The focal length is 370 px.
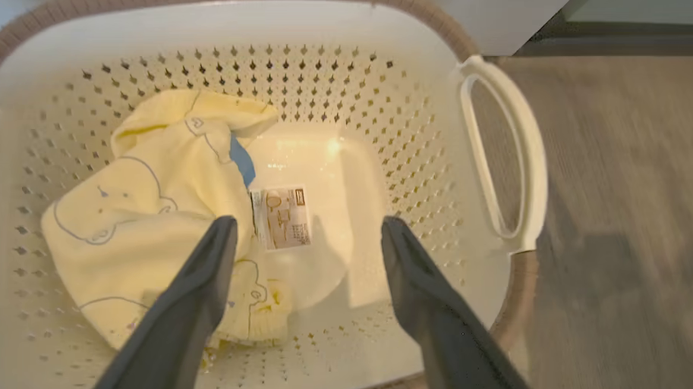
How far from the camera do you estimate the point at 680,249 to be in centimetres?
44.5

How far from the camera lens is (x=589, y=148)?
0.448 metres

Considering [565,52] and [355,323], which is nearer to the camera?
[355,323]

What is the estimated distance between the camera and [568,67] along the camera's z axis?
18.48 inches

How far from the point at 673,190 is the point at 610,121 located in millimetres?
110

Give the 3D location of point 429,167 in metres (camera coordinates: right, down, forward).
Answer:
(0.051, -0.016, 0.235)

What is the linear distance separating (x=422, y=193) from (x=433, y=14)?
0.108 meters

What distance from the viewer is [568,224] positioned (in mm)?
417

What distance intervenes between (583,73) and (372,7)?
14.71 inches

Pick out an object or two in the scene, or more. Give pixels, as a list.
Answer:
- clothes [147, 229]

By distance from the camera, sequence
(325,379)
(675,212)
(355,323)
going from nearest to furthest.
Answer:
(325,379) → (355,323) → (675,212)

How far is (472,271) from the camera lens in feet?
0.664

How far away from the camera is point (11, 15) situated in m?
0.232

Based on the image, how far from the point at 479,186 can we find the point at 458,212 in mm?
22

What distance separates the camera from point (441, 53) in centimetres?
21.4

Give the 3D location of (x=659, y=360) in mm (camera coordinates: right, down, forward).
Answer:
(326, 174, 408)

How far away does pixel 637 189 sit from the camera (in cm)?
45.1

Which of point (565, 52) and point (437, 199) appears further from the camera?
point (565, 52)
